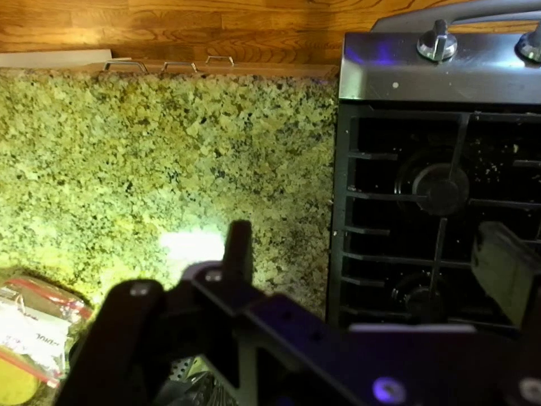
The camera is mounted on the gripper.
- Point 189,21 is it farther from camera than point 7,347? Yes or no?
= Yes.
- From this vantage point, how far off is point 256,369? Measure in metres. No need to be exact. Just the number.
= 0.10
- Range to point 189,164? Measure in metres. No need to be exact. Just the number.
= 0.67
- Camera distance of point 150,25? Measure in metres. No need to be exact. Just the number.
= 1.44
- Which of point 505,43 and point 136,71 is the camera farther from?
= point 136,71
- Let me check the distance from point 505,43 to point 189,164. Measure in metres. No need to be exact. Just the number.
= 0.48
